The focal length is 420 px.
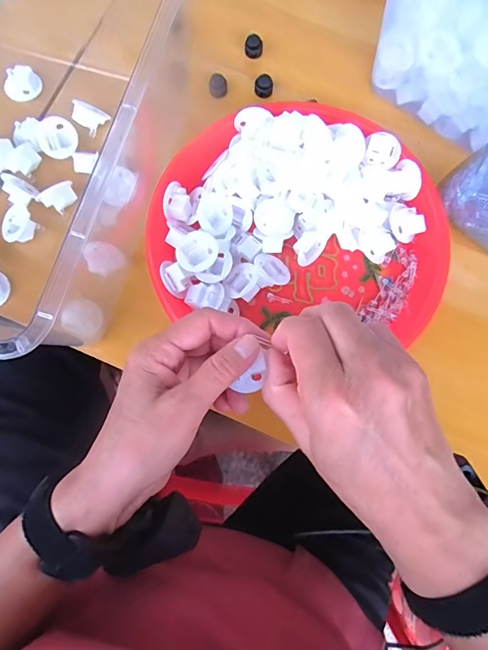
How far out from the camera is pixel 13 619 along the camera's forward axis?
234 millimetres

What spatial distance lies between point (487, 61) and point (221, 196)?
21.6 centimetres

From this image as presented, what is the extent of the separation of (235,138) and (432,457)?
0.293m

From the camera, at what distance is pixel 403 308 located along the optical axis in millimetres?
350

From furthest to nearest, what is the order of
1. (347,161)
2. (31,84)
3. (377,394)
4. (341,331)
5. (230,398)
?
(31,84)
(347,161)
(230,398)
(341,331)
(377,394)

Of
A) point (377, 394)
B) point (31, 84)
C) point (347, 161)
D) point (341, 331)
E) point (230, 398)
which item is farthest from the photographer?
point (31, 84)

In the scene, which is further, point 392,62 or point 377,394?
point 392,62

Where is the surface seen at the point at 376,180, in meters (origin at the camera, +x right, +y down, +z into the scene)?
(0.112, -0.122, 0.357)

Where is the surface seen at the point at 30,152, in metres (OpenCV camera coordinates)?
(-0.183, -0.148, 0.362)

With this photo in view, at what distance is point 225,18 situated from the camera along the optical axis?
390 millimetres

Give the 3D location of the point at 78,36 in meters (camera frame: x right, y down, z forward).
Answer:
(-0.171, -0.298, 0.437)

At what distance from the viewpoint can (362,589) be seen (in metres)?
0.440

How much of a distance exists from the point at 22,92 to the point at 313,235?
300mm

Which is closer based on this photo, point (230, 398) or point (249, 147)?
point (230, 398)

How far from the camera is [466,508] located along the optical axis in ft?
0.649

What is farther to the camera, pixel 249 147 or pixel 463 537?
pixel 249 147

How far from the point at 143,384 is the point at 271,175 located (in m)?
0.212

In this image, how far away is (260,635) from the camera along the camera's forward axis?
0.274m

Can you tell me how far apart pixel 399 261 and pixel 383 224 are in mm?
35

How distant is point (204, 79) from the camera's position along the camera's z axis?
0.385m

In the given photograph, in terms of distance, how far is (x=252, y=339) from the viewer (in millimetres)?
252

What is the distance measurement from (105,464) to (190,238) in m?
0.184

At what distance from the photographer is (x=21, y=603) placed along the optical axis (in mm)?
234
